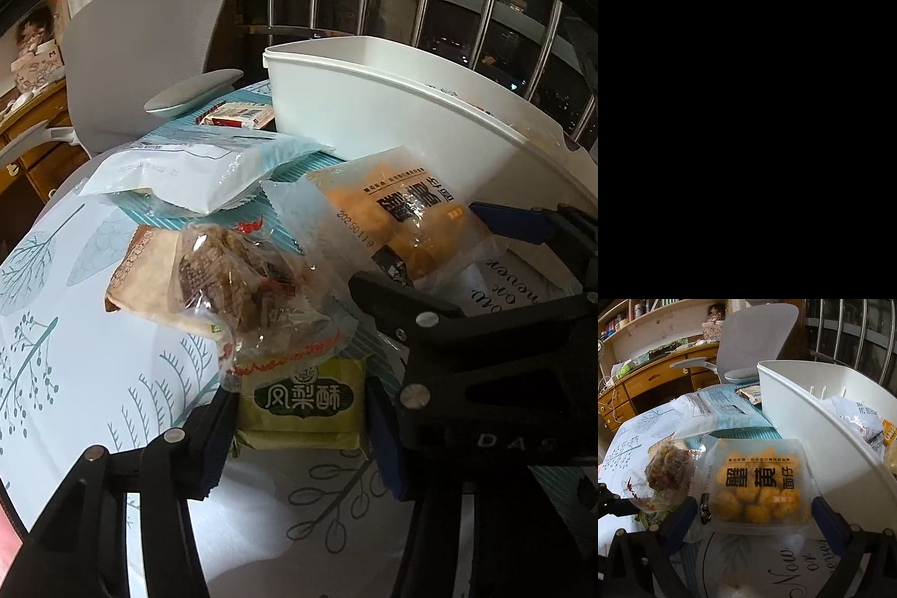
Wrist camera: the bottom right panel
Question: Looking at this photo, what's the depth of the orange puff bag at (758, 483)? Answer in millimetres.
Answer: Roughly 105mm from the viewpoint.

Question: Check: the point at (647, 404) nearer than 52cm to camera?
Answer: No.

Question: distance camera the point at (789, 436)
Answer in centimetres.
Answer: 16.6cm.

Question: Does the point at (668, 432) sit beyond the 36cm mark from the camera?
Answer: No.

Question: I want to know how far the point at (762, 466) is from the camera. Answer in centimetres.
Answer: Somewhere near 11.5cm.

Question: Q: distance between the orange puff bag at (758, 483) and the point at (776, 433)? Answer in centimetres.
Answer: About 11.5cm, straight-line.

